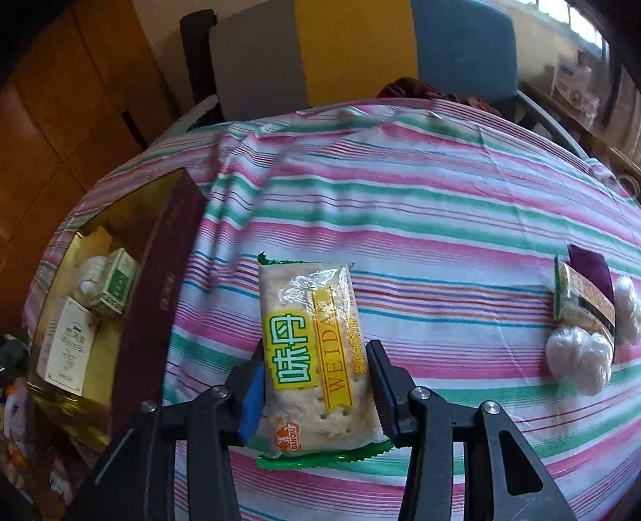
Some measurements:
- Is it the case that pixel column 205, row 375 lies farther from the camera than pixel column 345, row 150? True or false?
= false
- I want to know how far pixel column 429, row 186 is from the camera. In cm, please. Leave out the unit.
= 21.9
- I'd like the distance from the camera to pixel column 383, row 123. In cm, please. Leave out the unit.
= 26.6
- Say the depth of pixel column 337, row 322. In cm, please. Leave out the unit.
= 10.9
